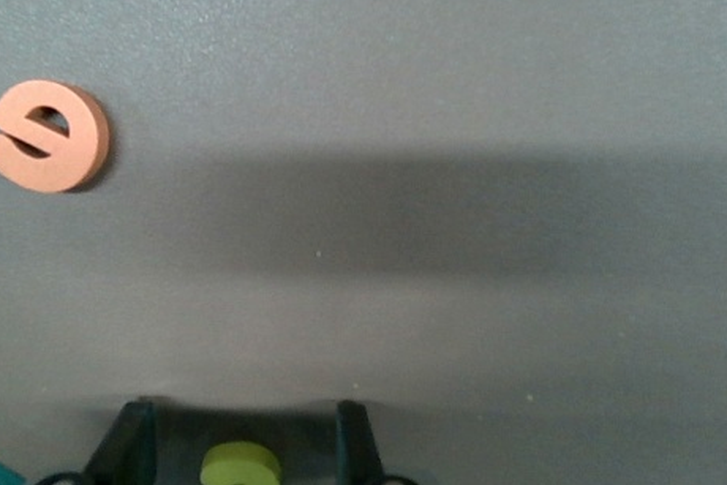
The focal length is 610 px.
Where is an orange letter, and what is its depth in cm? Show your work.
Pixel: (60, 161)
Edge pixels: (35, 189), (63, 85)
Apparent size = √((63 − 35)² + (189 − 85)²) = 108 px
True size ≈ 2.5 cm
Depth = focal length × true size / apparent size = 610 × 2.5 / 108 = 14.1 cm
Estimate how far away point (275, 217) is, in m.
0.15
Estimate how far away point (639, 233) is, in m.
0.14
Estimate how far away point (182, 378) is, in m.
0.16
